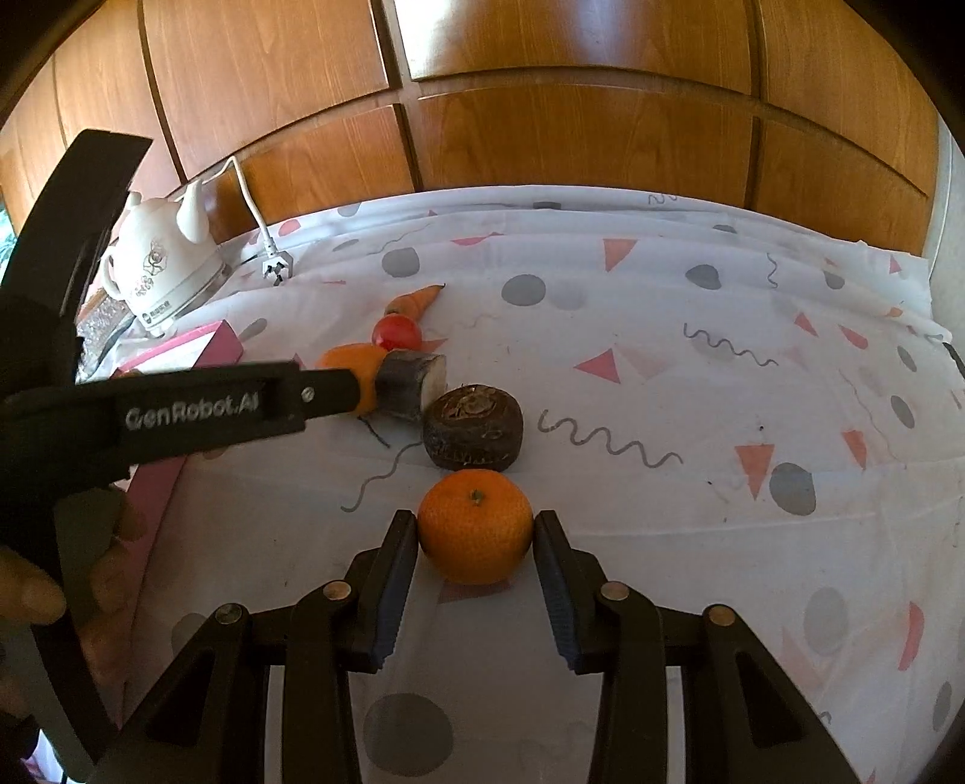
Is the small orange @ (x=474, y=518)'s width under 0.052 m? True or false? true
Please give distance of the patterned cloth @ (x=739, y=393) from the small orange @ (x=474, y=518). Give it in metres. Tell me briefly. They're about 0.159 m apart.
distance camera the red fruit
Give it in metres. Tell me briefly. About 0.198 m from the camera.
